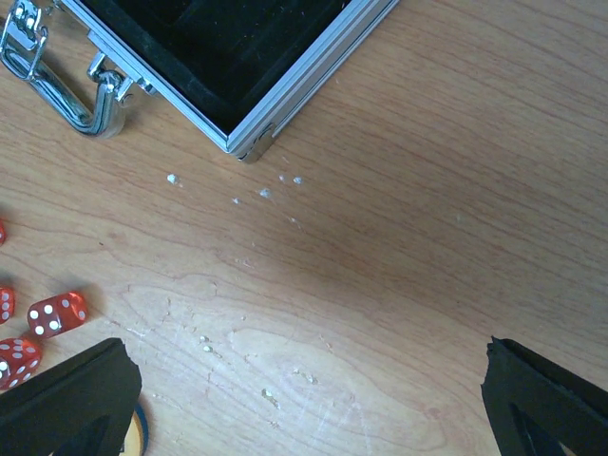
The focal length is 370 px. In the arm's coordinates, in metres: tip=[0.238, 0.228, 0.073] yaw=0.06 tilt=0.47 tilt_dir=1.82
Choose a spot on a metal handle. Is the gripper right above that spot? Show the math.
Metal handle: pixel (24, 35)
Where the gripper would land: (323, 308)
Gap right in the picture ≈ -0.121 m
Gap up in the picture ≈ 0.111 m
Picture right, in the arm's axes = (cos(yaw), sin(yaw)) = (cos(0.06), sin(0.06)) = (0.998, 0.060)
Picture up, in the arm's axes = (-sin(yaw), cos(yaw)) = (-0.060, 0.998)
Move = gap right × picture right + gap up × picture up = -0.121 × (0.998, 0.060) + 0.111 × (-0.060, 0.998) = (-0.127, 0.104) m
Goal = tip + move = (0.238, 0.228) + (-0.127, 0.104) = (0.111, 0.332) m
Distance to move = √((-0.127)² + 0.104²) = 0.164 m
Lined up (within 0.02 m)? 0.164 ≥ 0.02, so no
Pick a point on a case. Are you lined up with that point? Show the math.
Case: pixel (237, 64)
Where the gripper would land: (323, 308)
Gap right in the picture ≈ -0.035 m
Gap up in the picture ≈ 0.101 m
Picture right, in the arm's axes = (cos(yaw), sin(yaw)) = (cos(0.06), sin(0.06)) = (0.998, 0.060)
Picture up, in the arm's axes = (-sin(yaw), cos(yaw)) = (-0.060, 0.998)
Move = gap right × picture right + gap up × picture up = -0.035 × (0.998, 0.060) + 0.101 × (-0.060, 0.998) = (-0.041, 0.099) m
Goal = tip + move = (0.238, 0.228) + (-0.041, 0.099) = (0.197, 0.327) m
Distance to move = √((-0.041)² + 0.099²) = 0.107 m
Lined up (within 0.02 m)? 0.107 ≥ 0.02, so no
